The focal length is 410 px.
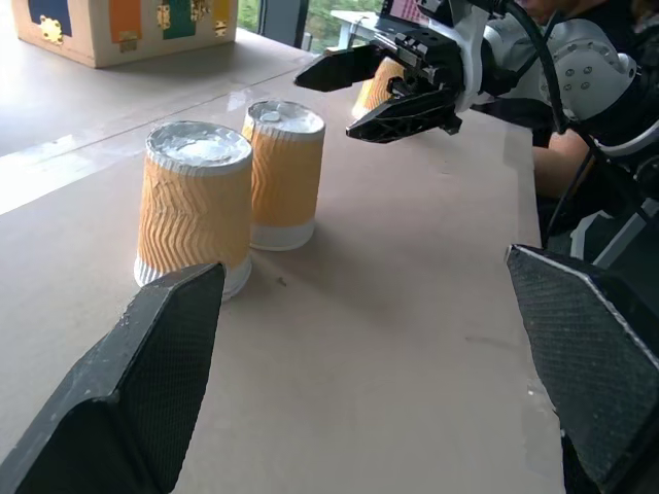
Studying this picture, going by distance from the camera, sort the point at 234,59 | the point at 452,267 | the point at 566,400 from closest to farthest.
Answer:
the point at 566,400 → the point at 452,267 → the point at 234,59

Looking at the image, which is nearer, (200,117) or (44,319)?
(44,319)

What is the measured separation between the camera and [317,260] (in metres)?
0.292

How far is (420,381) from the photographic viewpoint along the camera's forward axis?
0.746 ft

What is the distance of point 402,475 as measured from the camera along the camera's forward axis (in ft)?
0.600

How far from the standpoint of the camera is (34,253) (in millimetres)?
235

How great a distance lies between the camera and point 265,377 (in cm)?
20.7

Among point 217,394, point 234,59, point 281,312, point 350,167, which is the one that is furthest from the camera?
point 234,59

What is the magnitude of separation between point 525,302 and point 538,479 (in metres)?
0.152

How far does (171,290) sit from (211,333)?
0.021m

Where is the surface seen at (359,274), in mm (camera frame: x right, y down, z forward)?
(22, 19, 290)

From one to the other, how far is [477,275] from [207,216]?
0.213 metres

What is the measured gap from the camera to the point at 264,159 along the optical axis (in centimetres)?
25.8

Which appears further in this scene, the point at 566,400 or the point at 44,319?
the point at 44,319

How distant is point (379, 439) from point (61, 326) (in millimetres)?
167

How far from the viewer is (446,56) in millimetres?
287

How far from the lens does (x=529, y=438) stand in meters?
0.213

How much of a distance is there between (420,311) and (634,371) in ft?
0.705

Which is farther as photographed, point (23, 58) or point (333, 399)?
point (23, 58)

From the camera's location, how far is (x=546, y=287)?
8.5cm

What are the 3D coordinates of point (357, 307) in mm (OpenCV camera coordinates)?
(18, 38, 263)

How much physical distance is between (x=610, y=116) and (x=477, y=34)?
0.157m

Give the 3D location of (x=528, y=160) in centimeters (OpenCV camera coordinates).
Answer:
(27.6, -12.1, 56.3)
